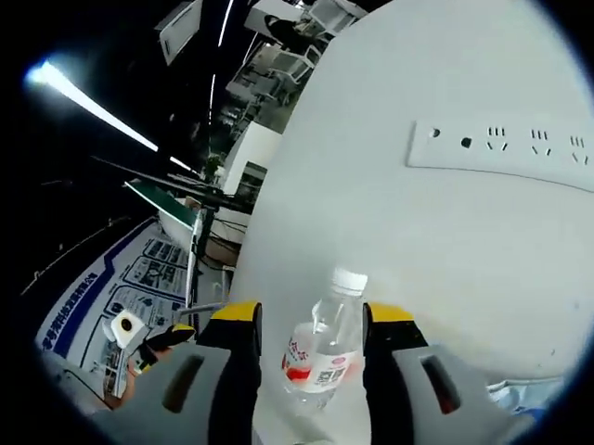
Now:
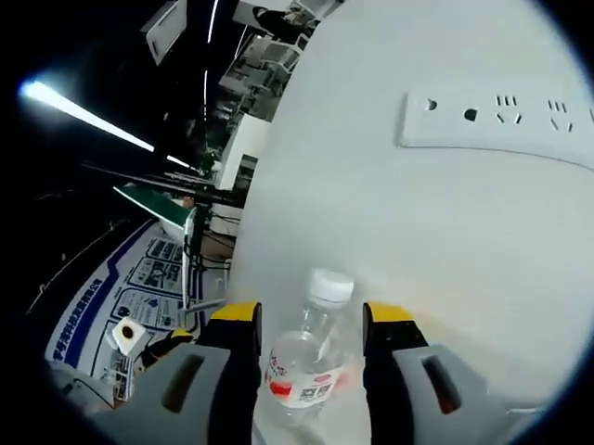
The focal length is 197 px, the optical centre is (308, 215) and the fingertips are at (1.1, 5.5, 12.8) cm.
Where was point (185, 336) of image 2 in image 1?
[186, 331]
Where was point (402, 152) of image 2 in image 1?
[408, 171]
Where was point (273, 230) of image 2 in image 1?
[283, 236]
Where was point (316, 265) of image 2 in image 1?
[322, 271]
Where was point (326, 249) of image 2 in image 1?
[331, 257]
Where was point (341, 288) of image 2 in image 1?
[359, 278]
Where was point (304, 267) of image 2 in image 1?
[310, 274]
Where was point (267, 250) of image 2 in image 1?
[276, 255]
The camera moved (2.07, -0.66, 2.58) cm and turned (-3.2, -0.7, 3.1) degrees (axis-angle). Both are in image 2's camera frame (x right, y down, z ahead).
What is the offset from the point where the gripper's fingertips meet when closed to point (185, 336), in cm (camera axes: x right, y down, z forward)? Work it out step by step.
In image 1: (186, 331)
Lens distortion: too large to triangulate
Depth by eye ~ 20.8 cm
Right of the camera ~ -18.6 cm
Down from the camera ~ 18.3 cm
From the fingertips = (right, down, depth) - fingertips = (-18.6, 18.3, 20.8) - (1.1, 5.5, 12.8) = (-19.7, 12.8, 8.0) cm
Between the fingers? no
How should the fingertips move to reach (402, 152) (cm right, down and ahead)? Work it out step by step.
In image 1: (408, 171)
Lens distortion: too large to triangulate
Depth by eye ~ 13.3 cm
Right of the camera ~ 7.2 cm
Down from the camera ~ -4.9 cm
From the fingertips = (right, down, depth) - fingertips = (7.2, -4.9, 13.3) - (1.1, 5.5, 12.8) = (6.1, -10.4, 0.5) cm
Between the fingers? no
